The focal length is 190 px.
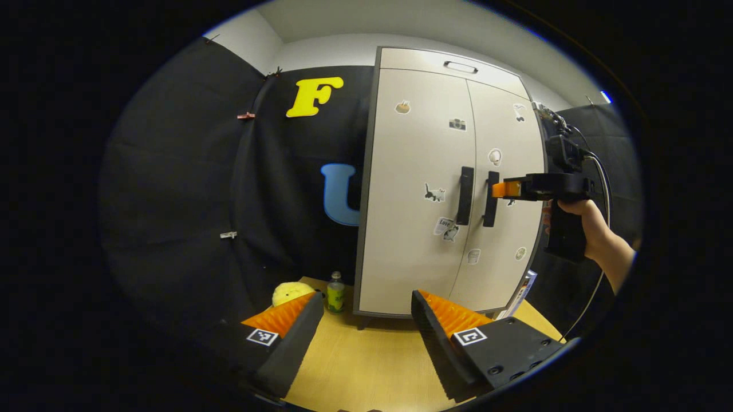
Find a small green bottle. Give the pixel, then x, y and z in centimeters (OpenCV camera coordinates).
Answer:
(335,292), at (-10.9, 35.0, 59.9)

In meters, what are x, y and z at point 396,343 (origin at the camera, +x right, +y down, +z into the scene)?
(0.107, 0.529, 0.465)

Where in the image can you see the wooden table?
(367, 354)

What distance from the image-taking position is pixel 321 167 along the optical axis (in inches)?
31.78

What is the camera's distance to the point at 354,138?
776 mm

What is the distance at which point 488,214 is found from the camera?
347 mm

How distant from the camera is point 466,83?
351 mm

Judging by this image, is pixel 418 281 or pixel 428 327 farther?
pixel 418 281

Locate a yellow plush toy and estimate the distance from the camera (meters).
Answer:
(292, 292), 0.568 meters

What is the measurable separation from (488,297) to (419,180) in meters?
0.461

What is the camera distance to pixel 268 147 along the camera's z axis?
2.561 feet

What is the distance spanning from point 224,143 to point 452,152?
952 millimetres

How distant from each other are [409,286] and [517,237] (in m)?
0.345

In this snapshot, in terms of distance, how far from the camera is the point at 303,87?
76.0 centimetres

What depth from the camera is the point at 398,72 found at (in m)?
0.377

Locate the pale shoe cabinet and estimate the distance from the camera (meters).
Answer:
(424, 171), 0.403 meters

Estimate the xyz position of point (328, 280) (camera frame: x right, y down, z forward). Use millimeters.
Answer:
(-203, 444, 915)

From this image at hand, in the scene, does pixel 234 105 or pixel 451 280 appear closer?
pixel 451 280

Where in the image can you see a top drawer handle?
(460, 67)

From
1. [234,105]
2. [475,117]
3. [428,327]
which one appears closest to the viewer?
[428,327]

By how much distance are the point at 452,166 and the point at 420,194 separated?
111 millimetres

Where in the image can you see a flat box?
(520, 294)

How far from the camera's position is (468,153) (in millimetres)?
381
